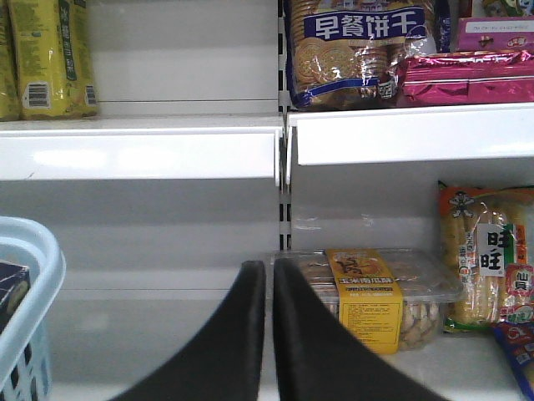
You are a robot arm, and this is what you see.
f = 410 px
In centimeters, what are the coordinates of the yellow label in a camera-aligned frame (x right, y down, z forward) whose origin is the gripper's fingertip point? Answer: (11.8, 8.8, 36.0)
From the gripper camera's point of view, where exactly is the blue biscuit packet? Please answer with x, y, z in centimeters using the axes x right, y down, z forward. Answer: (-14.9, 5.2, 24.7)
